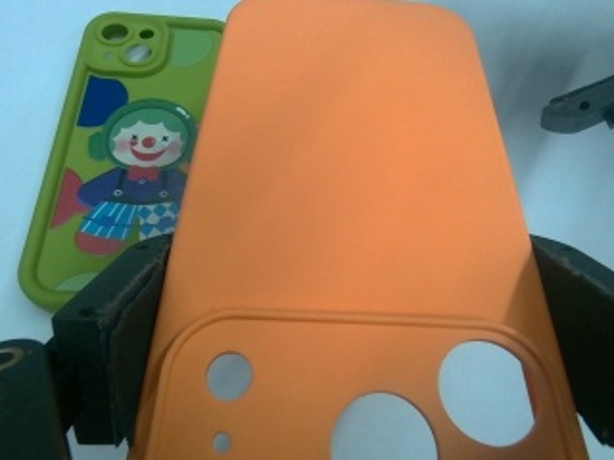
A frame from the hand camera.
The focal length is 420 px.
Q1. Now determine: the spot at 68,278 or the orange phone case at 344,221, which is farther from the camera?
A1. spot at 68,278

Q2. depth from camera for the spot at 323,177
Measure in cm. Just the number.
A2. 8.6

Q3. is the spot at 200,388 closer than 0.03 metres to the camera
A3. no

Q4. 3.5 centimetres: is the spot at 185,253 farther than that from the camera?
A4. yes

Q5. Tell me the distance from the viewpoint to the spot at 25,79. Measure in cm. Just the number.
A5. 20.0

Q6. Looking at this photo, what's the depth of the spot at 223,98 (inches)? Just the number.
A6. 3.8

